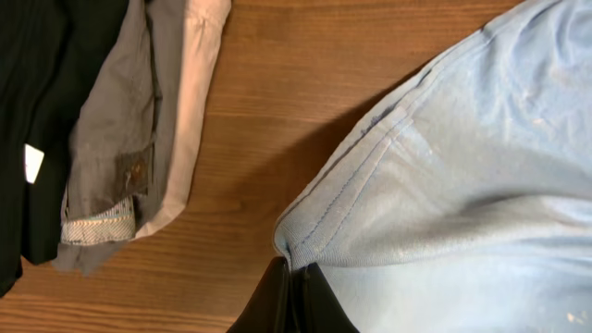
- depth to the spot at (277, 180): 32 cm.
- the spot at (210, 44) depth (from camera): 28 cm.
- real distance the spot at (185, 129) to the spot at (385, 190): 20 cm.
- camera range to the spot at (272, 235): 31 cm.
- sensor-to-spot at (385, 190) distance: 30 cm.
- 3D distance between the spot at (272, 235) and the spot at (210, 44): 20 cm.
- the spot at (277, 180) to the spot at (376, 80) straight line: 15 cm.
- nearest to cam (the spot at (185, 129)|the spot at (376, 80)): The spot at (185, 129).
